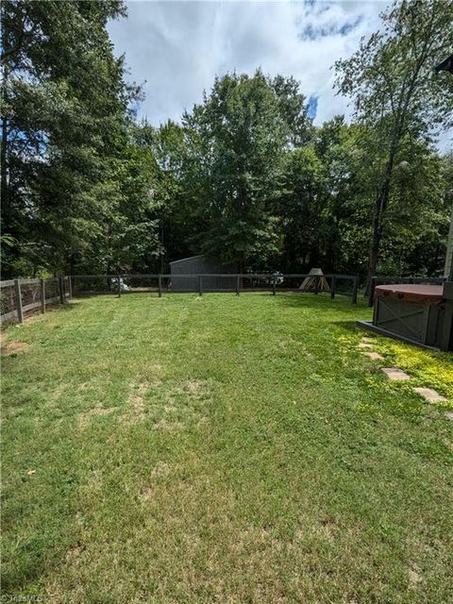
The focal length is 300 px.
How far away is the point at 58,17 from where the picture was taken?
23.9 ft

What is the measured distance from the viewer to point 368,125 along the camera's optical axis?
1132 centimetres

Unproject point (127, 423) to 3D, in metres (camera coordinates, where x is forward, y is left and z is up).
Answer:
(2.74, 0.91, -1.12)

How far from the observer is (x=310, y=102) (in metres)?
22.5

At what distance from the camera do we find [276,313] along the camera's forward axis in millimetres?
7605

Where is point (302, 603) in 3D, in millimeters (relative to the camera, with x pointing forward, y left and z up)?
(1327, -341, -1353)

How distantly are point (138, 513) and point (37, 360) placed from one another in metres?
3.29

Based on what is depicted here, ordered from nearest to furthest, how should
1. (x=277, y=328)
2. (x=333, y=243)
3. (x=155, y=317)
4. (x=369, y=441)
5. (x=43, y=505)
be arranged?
(x=43, y=505) → (x=369, y=441) → (x=277, y=328) → (x=155, y=317) → (x=333, y=243)

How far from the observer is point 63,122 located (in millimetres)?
7293

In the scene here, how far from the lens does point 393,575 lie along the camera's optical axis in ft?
4.71

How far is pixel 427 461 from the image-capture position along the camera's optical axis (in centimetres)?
226

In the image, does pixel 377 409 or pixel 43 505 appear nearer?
pixel 43 505

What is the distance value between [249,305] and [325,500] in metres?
7.28

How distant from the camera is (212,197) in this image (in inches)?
630

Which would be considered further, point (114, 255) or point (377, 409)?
point (114, 255)

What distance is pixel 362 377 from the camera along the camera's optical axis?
3730mm

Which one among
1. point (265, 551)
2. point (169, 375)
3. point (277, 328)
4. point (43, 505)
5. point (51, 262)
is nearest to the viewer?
point (265, 551)

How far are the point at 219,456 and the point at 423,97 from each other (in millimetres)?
13308

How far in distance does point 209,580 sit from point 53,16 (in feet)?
35.8

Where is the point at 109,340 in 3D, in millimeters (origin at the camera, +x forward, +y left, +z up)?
(5238, 2081, -677)

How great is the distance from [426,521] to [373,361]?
2.73 m

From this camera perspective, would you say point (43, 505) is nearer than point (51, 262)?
Yes

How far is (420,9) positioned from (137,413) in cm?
1389
